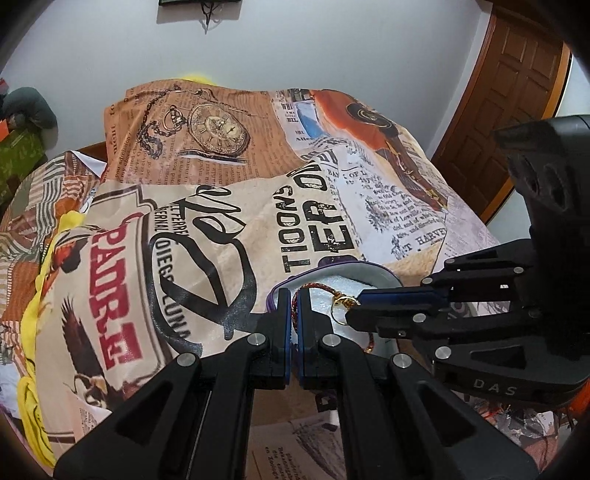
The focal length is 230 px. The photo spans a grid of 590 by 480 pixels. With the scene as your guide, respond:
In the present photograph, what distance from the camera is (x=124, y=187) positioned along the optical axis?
26.6 centimetres

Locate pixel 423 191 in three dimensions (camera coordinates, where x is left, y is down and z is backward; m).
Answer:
(-0.234, -0.085, -0.363)

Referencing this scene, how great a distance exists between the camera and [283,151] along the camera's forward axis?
43.4 centimetres

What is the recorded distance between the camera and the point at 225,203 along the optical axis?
0.25 meters

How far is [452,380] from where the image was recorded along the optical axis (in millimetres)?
61

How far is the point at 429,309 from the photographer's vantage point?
3.92 inches

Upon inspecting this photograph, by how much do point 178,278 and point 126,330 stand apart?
56mm

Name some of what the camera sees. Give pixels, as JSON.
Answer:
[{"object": "bracelet", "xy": [295, 308]}, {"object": "gold ring", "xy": [341, 302]}, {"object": "wooden door", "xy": [516, 92]}]

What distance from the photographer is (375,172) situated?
0.33m

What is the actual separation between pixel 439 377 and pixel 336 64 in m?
1.49

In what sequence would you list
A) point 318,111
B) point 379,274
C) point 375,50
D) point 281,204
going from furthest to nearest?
point 375,50 → point 318,111 → point 281,204 → point 379,274

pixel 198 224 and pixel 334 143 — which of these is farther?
pixel 334 143

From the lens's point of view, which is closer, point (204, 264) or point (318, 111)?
point (204, 264)

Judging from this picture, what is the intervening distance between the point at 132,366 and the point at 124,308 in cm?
4.0

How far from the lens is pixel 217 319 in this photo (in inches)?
5.74

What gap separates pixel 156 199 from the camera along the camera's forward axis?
28.5 centimetres

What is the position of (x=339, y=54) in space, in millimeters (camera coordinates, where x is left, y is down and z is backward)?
(-261, -1088, -1001)

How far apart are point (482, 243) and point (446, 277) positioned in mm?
251
